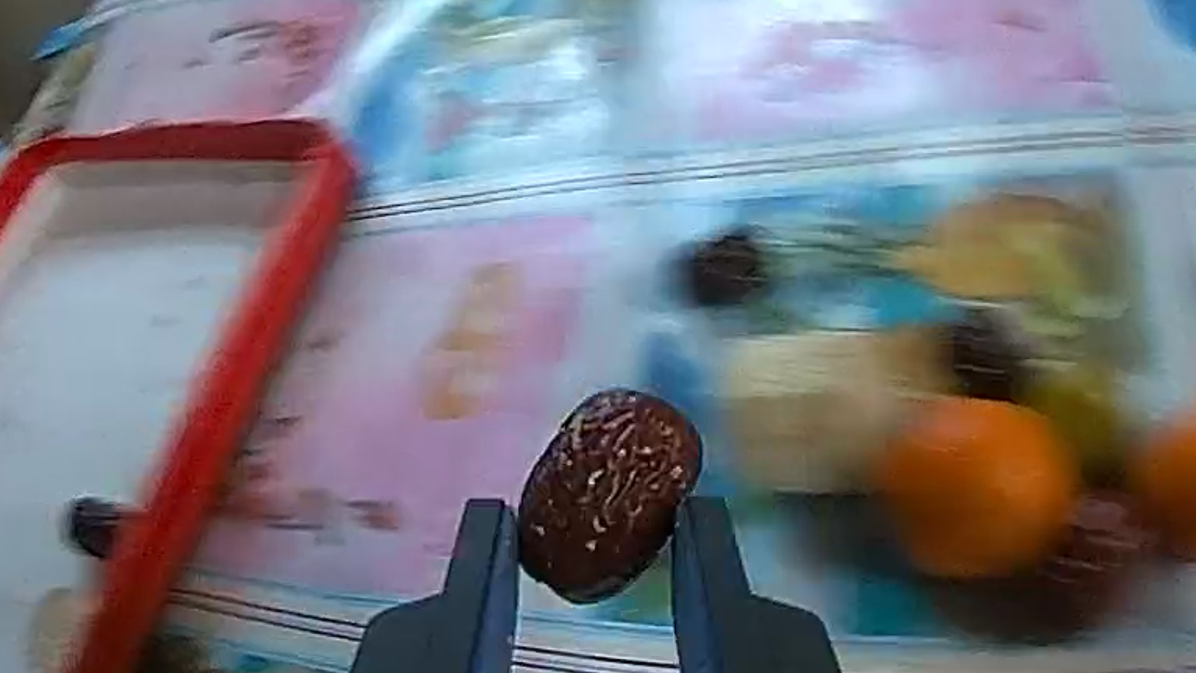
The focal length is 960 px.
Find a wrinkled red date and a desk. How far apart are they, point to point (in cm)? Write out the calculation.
Wrinkled red date: pixel (608, 495), depth ≈ 12.2 cm
Desk: pixel (912, 42), depth ≈ 28.4 cm
Difference across the image ≈ 14.4 cm
Depth difference = 28.4 − 12.2 = 16.2 cm
Straight-line distance = √(difference across the image² + depth difference²) = √(14.4² + 16.2²) = 21.7 cm
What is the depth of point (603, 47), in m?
0.340
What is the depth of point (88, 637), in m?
0.218
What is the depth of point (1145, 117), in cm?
23.2
